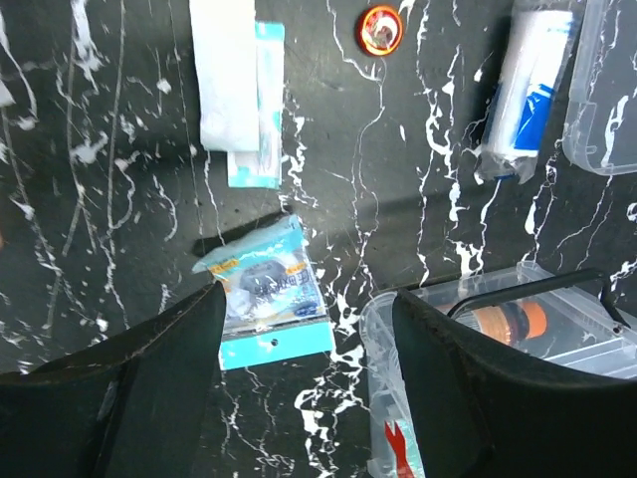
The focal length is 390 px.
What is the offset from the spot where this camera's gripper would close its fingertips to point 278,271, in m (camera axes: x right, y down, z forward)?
(-0.019, 0.000, 0.097)

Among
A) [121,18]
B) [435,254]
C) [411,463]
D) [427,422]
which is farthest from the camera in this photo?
[435,254]

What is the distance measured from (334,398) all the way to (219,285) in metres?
0.22

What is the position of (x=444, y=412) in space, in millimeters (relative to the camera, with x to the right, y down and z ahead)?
(30, 38, 87)

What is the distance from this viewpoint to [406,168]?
0.26 metres

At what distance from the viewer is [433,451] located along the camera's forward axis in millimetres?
95

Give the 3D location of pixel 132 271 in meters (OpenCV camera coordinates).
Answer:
(-0.111, 0.018, 0.241)

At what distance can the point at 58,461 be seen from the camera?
0.06 m

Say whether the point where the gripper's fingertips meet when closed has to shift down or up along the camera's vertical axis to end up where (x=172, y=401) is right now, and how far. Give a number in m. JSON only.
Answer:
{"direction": "down", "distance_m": 0.020}

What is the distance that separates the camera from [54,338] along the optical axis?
246 mm

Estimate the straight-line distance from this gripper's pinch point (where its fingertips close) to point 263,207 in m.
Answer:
0.11

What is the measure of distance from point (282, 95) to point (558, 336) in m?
0.26

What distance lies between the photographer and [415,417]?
11.2cm

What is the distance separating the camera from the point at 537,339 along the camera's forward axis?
0.940 ft

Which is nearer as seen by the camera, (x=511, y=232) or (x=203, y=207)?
(x=203, y=207)

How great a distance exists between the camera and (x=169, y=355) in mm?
92

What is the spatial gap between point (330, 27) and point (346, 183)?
9.0cm

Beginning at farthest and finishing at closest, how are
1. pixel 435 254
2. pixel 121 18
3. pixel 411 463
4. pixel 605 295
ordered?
1. pixel 435 254
2. pixel 411 463
3. pixel 605 295
4. pixel 121 18

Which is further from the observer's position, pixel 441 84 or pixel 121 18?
pixel 441 84

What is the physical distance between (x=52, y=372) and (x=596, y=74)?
34.0 centimetres

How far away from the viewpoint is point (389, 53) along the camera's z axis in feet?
0.74

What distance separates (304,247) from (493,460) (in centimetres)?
18.9

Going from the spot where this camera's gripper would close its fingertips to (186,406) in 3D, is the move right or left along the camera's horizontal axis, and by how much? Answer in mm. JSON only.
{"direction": "left", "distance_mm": 31}

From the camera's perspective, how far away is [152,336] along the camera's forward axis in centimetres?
9.1

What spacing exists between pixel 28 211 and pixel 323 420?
264 mm

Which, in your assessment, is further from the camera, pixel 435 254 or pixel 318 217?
pixel 435 254

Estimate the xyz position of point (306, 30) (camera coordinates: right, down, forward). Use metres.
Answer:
(-0.003, -0.116, 0.212)
